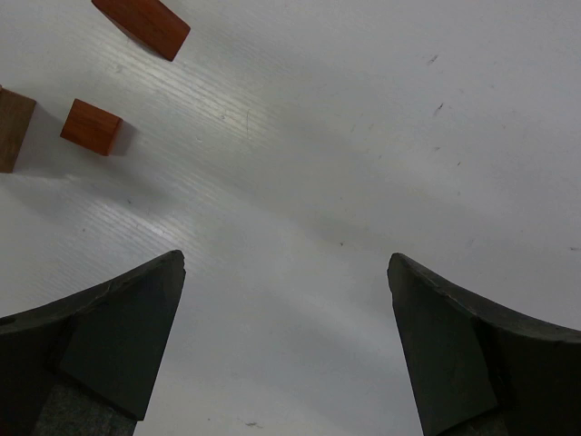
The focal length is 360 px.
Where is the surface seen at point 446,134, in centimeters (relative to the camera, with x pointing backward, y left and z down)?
(-26.3, -11.0, -6.0)

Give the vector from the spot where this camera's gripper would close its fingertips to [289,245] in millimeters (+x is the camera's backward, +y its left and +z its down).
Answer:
(-119, 1, 4)

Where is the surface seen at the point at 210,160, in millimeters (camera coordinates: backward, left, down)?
(-267, 66, -42)

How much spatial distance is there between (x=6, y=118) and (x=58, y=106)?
0.110 ft

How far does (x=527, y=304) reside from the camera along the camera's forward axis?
26.5cm

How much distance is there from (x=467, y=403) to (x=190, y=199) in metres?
0.230

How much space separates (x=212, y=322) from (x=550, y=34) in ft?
1.080

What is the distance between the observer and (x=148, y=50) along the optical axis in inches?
10.42

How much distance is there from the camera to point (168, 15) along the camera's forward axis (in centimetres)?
25.2

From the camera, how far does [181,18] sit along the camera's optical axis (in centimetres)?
26.3

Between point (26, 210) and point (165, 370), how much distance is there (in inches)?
6.40

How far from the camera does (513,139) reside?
0.859 ft

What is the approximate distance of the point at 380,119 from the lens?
0.263m

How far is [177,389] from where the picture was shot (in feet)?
0.896

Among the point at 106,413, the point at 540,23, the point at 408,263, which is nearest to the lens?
the point at 106,413

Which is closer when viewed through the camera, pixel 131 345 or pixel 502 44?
pixel 131 345

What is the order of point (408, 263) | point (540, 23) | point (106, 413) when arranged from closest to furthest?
point (106, 413) < point (408, 263) < point (540, 23)

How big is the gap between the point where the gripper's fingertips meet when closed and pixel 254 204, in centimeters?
12.4

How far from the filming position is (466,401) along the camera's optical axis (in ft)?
0.262

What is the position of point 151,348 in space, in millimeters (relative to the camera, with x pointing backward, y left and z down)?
(-118, 49, 44)

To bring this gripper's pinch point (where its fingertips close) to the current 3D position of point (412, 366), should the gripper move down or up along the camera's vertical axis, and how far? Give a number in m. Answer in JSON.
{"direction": "down", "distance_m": 0.031}

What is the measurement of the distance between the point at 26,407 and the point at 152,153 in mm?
225

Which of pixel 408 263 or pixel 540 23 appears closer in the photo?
pixel 408 263

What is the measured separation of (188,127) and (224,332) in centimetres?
15.7

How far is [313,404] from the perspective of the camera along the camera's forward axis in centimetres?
27.1

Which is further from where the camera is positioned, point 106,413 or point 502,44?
point 502,44

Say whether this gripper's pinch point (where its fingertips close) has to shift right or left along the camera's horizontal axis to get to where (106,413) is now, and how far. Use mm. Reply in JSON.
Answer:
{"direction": "left", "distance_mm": 44}
